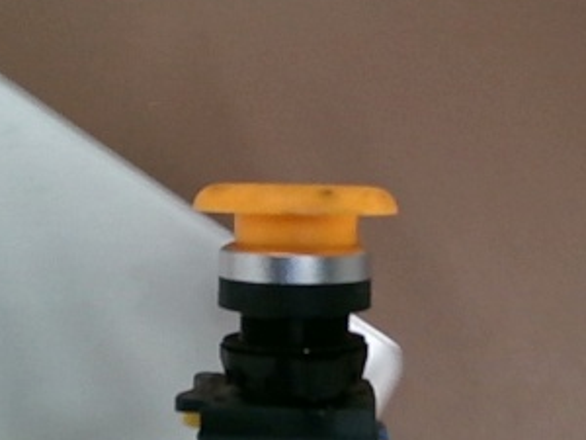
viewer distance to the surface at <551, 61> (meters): 0.519
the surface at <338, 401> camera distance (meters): 0.138
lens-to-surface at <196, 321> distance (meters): 0.304
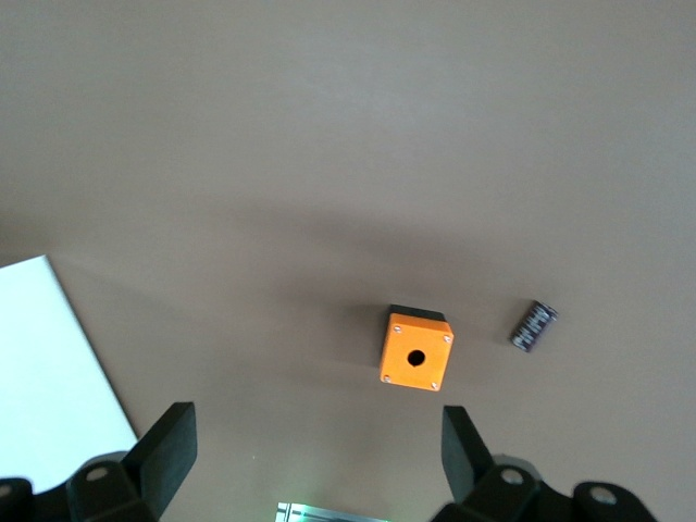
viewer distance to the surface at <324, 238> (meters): 0.525
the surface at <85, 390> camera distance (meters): 0.545
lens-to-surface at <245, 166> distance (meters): 0.505
